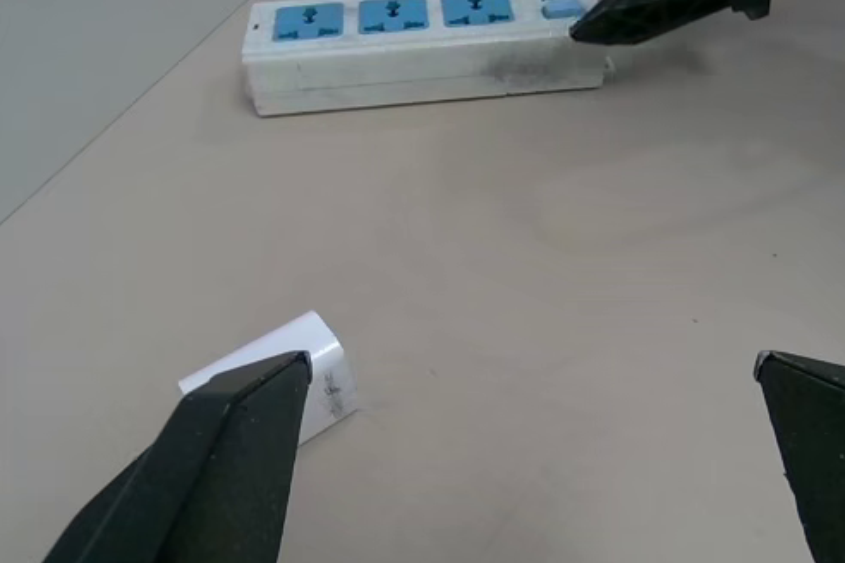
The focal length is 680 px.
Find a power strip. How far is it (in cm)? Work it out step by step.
Location: (464, 40)
Edges: (242, 61), (567, 33)
Span in pixels = sqrt((567 - 242)**2 + (61 - 33)**2) = 326 px
True span ~ 14.8 cm
Depth = focal length * true span / span in pixels = 680 * 14.8 / 326 = 30.9 cm
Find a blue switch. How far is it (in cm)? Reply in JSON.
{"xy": [560, 9], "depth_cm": 31.1}
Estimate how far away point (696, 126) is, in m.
0.309
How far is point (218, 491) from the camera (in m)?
0.068
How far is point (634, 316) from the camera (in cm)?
24.4
